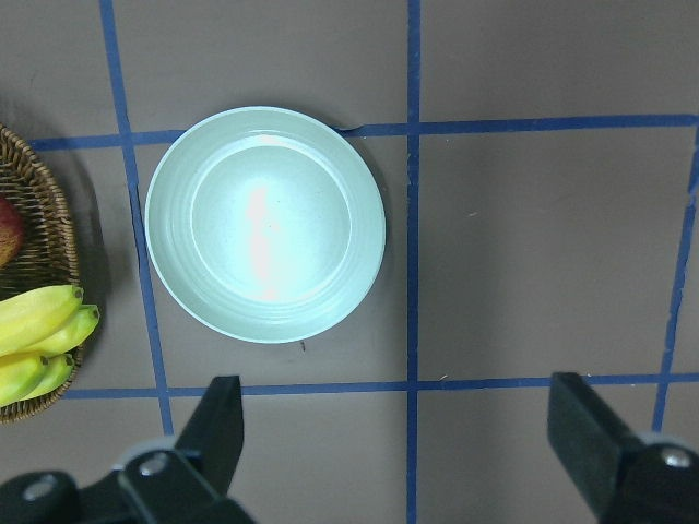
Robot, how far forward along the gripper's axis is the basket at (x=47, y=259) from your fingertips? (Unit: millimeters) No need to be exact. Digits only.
275
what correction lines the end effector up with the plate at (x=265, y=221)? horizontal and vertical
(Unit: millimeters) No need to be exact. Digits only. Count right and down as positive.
(-96, -15)
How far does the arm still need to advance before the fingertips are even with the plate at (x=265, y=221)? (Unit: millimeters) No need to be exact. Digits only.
283
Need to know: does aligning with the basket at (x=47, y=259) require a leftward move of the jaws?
yes
